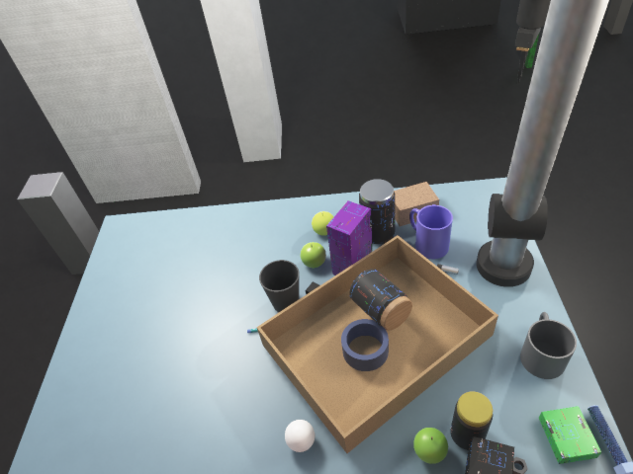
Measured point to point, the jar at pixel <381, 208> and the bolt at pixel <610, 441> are 64.0 centimetres apart.
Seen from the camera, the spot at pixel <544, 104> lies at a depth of 80.9 centimetres.
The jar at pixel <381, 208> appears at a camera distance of 119.1 centimetres.
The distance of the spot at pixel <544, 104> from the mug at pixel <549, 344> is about 50.9 centimetres.
